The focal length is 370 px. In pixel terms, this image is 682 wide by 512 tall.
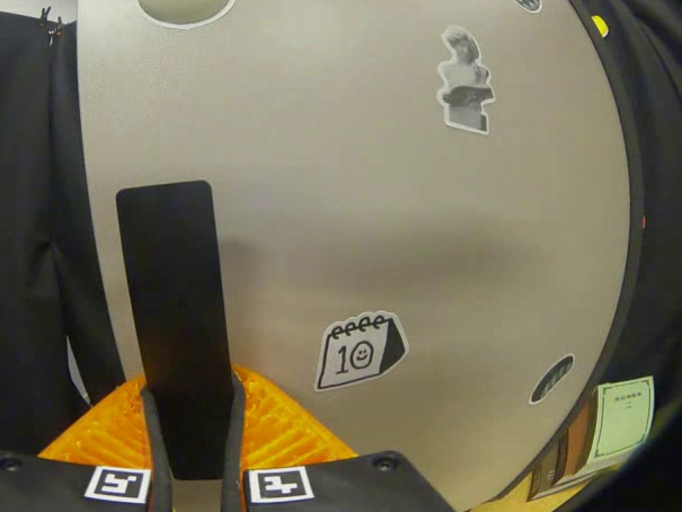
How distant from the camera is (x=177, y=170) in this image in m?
0.12

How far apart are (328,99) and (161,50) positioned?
7.3cm

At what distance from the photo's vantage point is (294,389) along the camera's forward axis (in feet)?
0.50

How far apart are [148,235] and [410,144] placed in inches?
4.11

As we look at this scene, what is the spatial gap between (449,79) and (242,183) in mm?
103

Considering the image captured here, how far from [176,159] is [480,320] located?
0.15m

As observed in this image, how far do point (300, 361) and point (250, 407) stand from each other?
0.134 feet

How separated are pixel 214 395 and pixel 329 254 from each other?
0.236 feet

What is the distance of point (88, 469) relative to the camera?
5.5cm

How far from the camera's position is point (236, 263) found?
0.441 feet

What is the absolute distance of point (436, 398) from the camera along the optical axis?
0.539 feet

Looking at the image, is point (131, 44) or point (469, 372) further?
point (469, 372)

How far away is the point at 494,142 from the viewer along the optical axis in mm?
141

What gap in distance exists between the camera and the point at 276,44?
119 mm

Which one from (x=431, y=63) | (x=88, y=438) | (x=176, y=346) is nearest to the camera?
(x=88, y=438)

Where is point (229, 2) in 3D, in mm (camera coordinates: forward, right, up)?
(112, -35, 121)

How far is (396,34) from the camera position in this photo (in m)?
0.13

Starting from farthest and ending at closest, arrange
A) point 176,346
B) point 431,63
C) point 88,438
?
point 431,63, point 176,346, point 88,438

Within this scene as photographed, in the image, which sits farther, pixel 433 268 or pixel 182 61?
pixel 433 268

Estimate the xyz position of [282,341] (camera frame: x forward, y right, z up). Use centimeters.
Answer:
(14.5, -2.2, -4.0)

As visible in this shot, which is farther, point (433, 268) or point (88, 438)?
point (433, 268)

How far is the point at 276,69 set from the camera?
12.1 centimetres

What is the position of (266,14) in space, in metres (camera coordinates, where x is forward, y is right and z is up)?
(0.116, -0.020, 0.112)
